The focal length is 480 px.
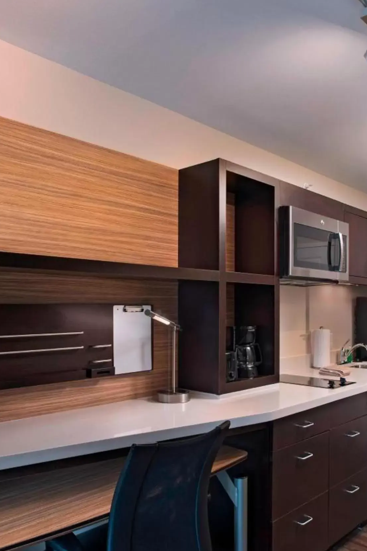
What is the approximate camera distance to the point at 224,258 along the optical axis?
8.11ft

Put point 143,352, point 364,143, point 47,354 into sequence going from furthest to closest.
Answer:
point 364,143
point 143,352
point 47,354

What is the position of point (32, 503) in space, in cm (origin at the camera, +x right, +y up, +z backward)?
(-49, -75, -155)

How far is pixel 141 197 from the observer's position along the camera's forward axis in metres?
2.49

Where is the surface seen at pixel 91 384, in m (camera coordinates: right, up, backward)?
(-0.43, -0.51, -2.21)

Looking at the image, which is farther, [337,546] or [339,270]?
[339,270]

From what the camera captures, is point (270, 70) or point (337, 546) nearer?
point (270, 70)

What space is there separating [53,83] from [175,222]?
896mm

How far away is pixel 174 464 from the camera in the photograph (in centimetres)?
144

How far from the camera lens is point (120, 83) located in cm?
238

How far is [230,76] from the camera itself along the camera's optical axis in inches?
88.7

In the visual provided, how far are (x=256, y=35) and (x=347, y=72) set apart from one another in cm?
51

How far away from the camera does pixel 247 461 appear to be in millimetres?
2199

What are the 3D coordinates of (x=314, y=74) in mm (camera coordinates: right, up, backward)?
(591, 896, -2184)

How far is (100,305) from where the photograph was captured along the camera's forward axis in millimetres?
2237

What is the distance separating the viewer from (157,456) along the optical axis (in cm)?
138

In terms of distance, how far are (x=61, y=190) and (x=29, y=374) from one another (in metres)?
0.81

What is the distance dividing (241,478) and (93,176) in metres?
1.52

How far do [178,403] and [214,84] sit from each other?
1.55 m

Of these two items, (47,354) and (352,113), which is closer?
(47,354)

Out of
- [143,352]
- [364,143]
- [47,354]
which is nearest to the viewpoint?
[47,354]

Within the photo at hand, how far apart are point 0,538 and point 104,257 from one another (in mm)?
1281

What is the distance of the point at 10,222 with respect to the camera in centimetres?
198
